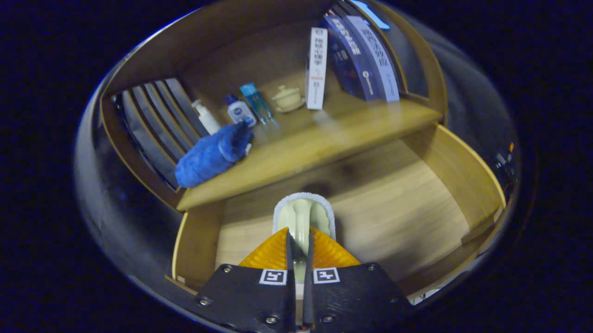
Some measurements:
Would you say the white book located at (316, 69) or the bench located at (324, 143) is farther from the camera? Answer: the white book
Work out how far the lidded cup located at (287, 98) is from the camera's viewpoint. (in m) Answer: 0.338m
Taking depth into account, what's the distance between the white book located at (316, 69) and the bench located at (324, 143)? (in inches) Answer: 8.0in
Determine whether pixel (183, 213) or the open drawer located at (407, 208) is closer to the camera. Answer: the open drawer located at (407, 208)
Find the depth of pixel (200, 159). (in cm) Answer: 22.6cm
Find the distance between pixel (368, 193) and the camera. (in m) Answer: 0.242m
